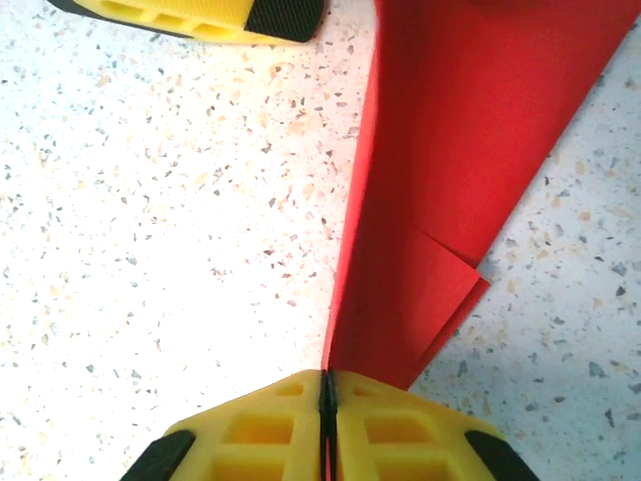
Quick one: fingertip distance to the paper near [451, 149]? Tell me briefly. Right now, the paper near [451, 149] is 7.0 cm from the gripper tips.
